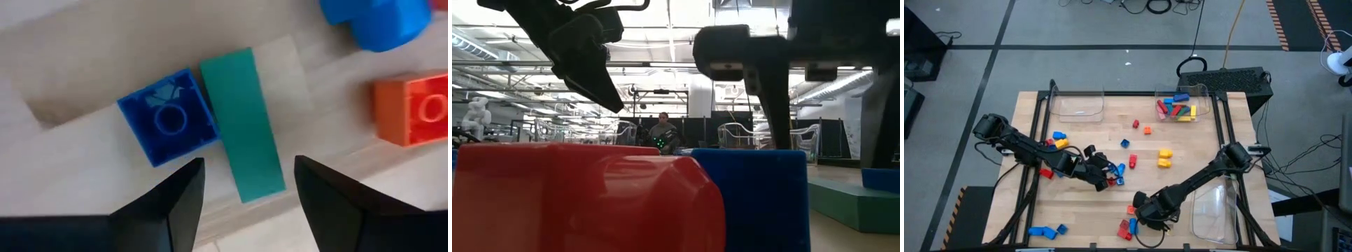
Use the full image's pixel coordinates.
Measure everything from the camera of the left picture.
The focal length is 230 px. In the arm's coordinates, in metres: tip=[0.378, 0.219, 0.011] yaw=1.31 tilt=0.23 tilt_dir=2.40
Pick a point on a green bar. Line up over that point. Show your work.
Green bar: at (240, 126)
Where the gripper would land: (246, 165)
Gap right in the picture: about -0.004 m
Gap up in the picture: about 0.020 m
Picture right, in the arm's axes = (cos(yaw), sin(yaw)) = (cos(1.31), sin(1.31)) = (0.258, 0.966)
Picture up, in the arm's axes = (-sin(yaw), cos(yaw)) = (-0.966, 0.258)
Move = gap right * picture right + gap up * picture up = -0.004 * (0.258, 0.966) + 0.020 * (-0.966, 0.258) = (-0.020, 0.001) m
Goal = tip + move = (0.378, 0.219) + (-0.020, 0.001) = (0.358, 0.220) m
Length of the move = sqrt((-0.020)^2 + 0.001^2) = 0.02002 m
Already lined up (within 0.02 m)? 0.02002 >= 0.02, so no
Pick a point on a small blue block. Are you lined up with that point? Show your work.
Small blue block: at (168, 122)
Where the gripper would land: (246, 165)
Gap right in the picture: about -0.037 m
Gap up in the picture: about 0.021 m
Picture right, in the arm's axes = (cos(yaw), sin(yaw)) = (cos(1.31), sin(1.31)) = (0.258, 0.966)
Picture up, in the arm's axes = (-sin(yaw), cos(yaw)) = (-0.966, 0.258)
Move = gap right * picture right + gap up * picture up = -0.037 * (0.258, 0.966) + 0.021 * (-0.966, 0.258) = (-0.030, -0.030) m
Goal = tip + move = (0.378, 0.219) + (-0.030, -0.030) = (0.348, 0.189) m
Length of the move = sqrt((-0.030)^2 + (-0.030)^2) = 0.042 m
Lined up (within 0.02 m)? 0.042 >= 0.02, so no
